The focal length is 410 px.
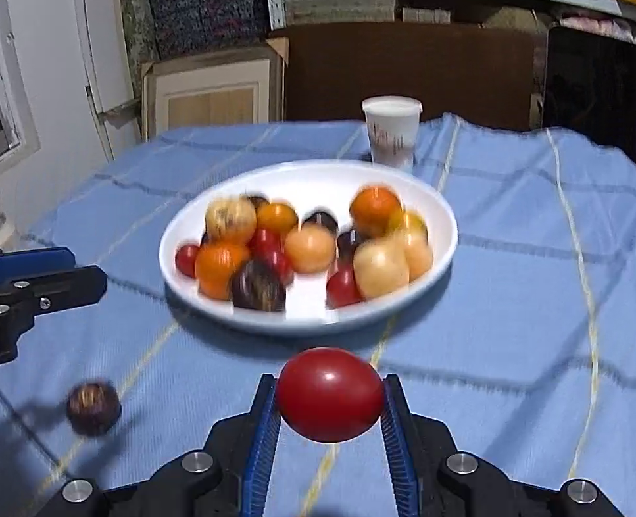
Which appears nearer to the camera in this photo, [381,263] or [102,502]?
[102,502]

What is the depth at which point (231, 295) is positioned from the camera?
0.272 metres

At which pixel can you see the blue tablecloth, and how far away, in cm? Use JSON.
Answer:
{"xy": [625, 310], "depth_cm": 24.1}

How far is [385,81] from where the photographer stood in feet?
4.062

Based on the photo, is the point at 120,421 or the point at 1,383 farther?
the point at 1,383

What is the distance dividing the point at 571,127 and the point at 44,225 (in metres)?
1.324

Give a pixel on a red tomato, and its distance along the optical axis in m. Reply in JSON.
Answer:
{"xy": [331, 394], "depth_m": 0.105}

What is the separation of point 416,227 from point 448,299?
6.1 cm

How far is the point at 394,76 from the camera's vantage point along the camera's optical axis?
121.8 cm

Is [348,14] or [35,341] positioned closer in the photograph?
[35,341]

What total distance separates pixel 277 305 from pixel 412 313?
0.100 m

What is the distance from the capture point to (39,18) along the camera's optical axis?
3.265 ft

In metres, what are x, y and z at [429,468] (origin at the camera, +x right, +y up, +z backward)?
(0.023, -0.043, -0.073)

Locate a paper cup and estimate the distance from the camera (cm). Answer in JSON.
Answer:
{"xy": [392, 129], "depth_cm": 46.0}

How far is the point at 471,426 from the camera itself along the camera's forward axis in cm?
21.0

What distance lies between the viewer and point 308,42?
4.125 feet

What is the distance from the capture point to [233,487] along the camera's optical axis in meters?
0.069

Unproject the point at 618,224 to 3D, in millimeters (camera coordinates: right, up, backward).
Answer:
(332, 44, -359)

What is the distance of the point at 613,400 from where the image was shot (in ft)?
0.634

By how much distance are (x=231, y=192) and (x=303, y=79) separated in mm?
1053
